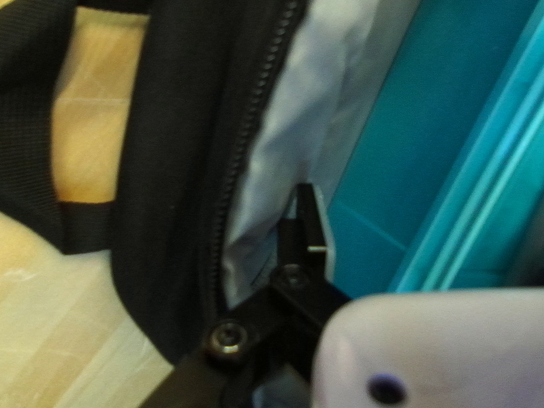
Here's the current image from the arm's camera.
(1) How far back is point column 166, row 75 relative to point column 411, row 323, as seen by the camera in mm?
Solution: ~76 millimetres
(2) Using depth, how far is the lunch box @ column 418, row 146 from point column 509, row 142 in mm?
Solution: ~41 millimetres
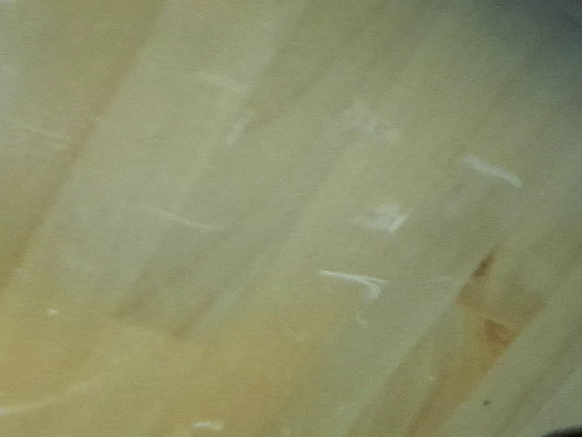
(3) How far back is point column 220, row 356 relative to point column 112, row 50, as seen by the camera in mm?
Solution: ~55 millimetres
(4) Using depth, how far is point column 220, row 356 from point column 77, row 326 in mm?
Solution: ~40 millimetres
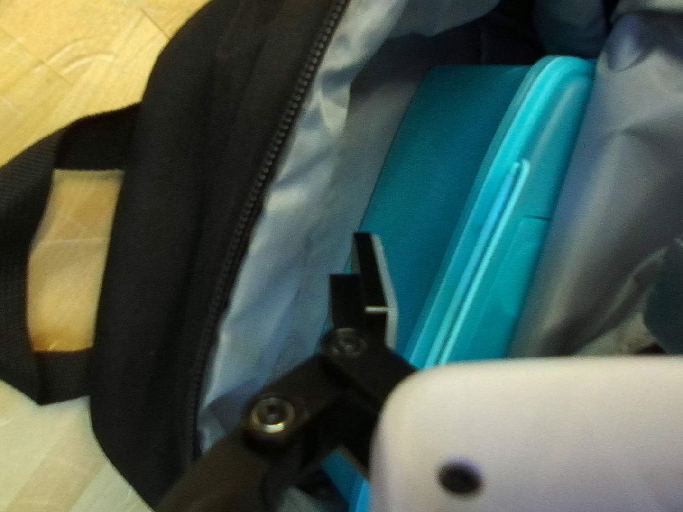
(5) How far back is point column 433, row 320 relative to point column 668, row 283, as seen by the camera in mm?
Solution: ~50 millimetres
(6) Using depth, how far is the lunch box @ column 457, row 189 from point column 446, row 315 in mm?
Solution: ~54 millimetres
